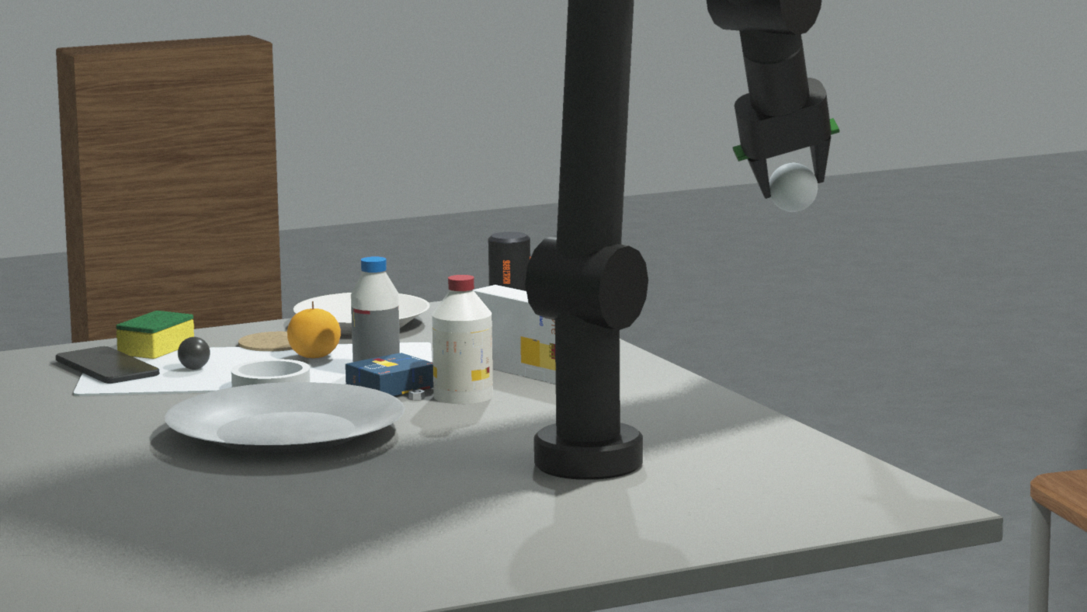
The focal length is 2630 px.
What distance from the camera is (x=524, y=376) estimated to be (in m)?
3.144

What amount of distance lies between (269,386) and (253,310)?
310.2cm

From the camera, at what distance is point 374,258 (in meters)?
3.140

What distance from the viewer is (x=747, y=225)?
7.966m

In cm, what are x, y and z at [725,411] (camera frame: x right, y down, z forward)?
(20.7, 11.9, 298.2)

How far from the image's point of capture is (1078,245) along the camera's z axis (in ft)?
25.003

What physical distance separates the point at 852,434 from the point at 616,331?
3.029 m

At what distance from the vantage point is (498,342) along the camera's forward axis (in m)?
3.167

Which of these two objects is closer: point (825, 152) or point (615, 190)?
point (615, 190)

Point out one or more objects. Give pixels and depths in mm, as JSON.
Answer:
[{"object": "box", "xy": [391, 373], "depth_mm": 3046}, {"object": "ball", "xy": [193, 352], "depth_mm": 3167}]

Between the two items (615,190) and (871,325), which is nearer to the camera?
(615,190)

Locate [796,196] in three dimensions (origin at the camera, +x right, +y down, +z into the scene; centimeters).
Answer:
(28.9, -12.5, 300.8)

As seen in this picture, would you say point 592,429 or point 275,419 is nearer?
point 592,429

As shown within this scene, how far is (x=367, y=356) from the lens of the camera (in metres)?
3.133

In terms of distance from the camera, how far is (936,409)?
19.287ft

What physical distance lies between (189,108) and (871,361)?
173.3 cm

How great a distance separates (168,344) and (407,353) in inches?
11.70

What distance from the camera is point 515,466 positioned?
9.111 ft
